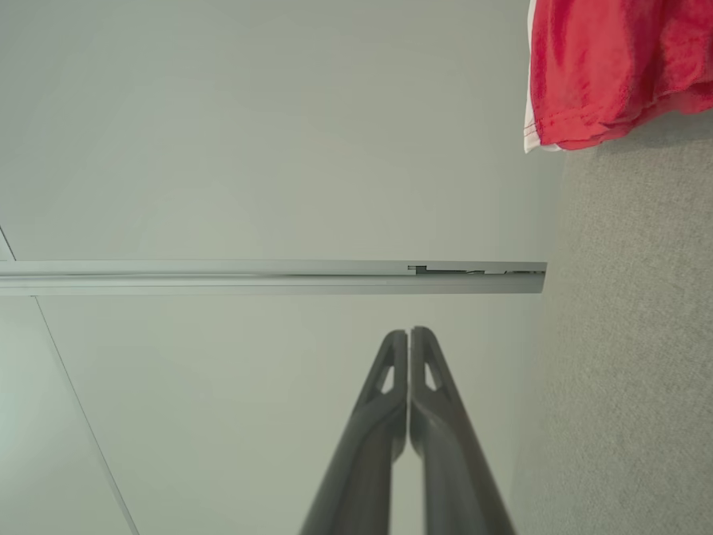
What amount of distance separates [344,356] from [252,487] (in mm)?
451

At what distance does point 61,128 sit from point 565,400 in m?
0.862

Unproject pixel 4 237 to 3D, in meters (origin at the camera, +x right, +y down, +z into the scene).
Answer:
(-0.667, -0.055, 0.805)

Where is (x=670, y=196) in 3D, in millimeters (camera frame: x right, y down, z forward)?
(159, -37, 186)

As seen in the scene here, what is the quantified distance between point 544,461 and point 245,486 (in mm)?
848

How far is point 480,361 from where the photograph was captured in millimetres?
779

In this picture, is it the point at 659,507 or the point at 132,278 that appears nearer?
the point at 659,507

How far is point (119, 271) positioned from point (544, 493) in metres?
0.813

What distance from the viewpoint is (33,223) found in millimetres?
790

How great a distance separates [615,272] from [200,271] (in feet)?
2.365

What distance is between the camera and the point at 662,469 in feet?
0.560

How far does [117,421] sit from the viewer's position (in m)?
0.926

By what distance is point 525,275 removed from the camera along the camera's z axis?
2.357 feet

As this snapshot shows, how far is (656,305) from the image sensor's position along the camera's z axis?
0.189m

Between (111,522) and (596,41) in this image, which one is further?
(111,522)

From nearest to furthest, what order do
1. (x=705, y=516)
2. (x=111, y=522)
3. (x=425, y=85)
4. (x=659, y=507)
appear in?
1. (x=705, y=516)
2. (x=659, y=507)
3. (x=425, y=85)
4. (x=111, y=522)

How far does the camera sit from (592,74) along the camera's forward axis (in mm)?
186

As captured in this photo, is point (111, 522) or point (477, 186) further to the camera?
point (111, 522)

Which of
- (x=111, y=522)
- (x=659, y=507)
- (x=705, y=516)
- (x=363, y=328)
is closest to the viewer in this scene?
(x=705, y=516)

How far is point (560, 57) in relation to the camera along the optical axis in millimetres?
213

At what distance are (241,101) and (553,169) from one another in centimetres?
52.4

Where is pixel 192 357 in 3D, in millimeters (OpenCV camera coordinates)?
(-347, 191, 851)

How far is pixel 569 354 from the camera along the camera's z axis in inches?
11.63
